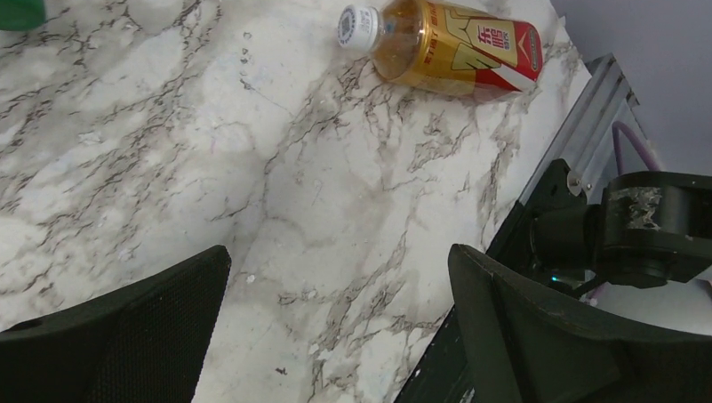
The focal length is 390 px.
- closer to viewer the point at [609, 19] vs the point at [399, 140]: The point at [399, 140]
- the point at [132, 144] depth: 22.6 cm
- the point at [361, 240] camera distance: 30.0 cm
- the point at [100, 64] depth value: 22.2 cm
- farther object (the point at [531, 334] | the point at [47, 263]): The point at [47, 263]
